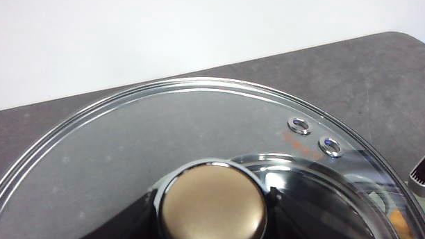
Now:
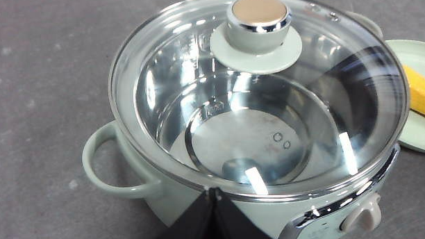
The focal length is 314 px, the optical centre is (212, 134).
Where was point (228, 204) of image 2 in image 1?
on the gripper
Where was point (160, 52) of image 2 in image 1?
hidden
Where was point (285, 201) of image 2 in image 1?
out of view
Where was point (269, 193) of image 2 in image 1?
out of view
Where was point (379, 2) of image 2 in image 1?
[396, 134]
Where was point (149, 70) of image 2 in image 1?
hidden
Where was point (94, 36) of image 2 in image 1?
[140, 150]
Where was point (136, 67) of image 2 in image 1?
hidden
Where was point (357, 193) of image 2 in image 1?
out of view
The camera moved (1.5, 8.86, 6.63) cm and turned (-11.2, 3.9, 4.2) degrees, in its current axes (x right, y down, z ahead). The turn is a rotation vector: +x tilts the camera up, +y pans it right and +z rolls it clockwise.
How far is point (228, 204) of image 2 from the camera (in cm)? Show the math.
Match in image 1: it moves with the camera, so can't triangulate
Depth ≈ 11.2 cm
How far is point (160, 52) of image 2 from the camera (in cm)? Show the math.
Match in image 1: hidden, so can't triangulate
Depth ≈ 31.8 cm
